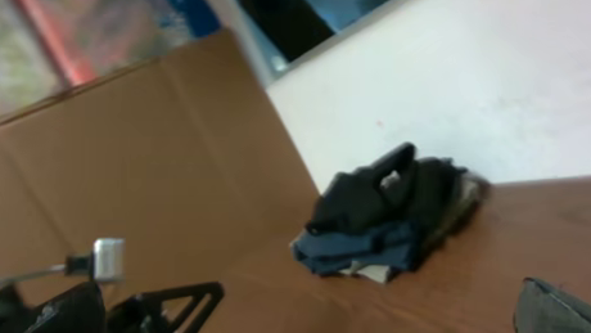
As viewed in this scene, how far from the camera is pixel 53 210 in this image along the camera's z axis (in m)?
0.879

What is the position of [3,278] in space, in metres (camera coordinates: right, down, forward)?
(-0.575, 0.220, 0.833)

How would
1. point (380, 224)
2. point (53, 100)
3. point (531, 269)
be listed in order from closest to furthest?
point (531, 269) < point (380, 224) < point (53, 100)

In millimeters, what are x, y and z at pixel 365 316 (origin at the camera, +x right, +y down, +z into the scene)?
(95, 203, 563)

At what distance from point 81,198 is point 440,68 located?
771 millimetres

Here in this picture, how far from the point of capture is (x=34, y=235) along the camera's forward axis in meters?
0.860

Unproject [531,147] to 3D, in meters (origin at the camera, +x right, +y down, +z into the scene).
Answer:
(0.370, -0.030, 0.640)

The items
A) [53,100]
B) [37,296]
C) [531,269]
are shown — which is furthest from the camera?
[53,100]

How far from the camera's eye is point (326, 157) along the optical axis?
109.8cm

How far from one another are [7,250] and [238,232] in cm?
48.4

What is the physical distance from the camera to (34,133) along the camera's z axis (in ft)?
2.871

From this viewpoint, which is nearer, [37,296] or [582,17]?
[582,17]

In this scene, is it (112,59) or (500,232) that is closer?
(500,232)

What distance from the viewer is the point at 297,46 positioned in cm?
105.1

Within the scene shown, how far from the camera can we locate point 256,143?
111.7 centimetres

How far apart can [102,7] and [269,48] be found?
0.435m

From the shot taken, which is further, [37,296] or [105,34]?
[105,34]

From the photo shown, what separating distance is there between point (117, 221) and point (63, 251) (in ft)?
0.387

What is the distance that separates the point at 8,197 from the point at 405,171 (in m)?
0.774

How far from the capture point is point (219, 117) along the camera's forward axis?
107.3cm

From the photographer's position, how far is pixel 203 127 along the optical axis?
1.049 m

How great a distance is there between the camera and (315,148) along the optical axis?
1121 mm

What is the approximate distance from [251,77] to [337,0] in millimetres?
334
